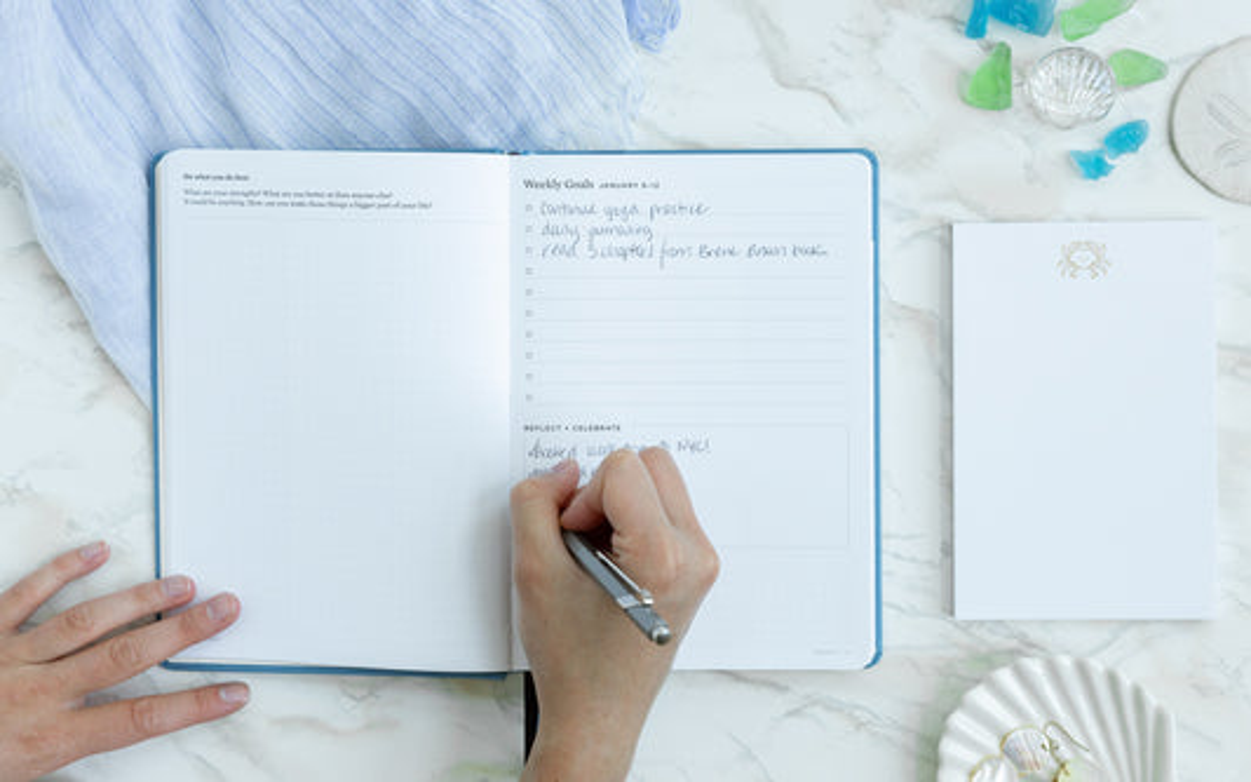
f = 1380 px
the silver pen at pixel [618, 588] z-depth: 53 centimetres
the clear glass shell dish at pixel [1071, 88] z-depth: 61 centimetres
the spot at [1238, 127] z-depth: 61 centimetres
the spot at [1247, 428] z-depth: 61 centimetres
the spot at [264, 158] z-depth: 60 centimetres
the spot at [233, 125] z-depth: 61 centimetres
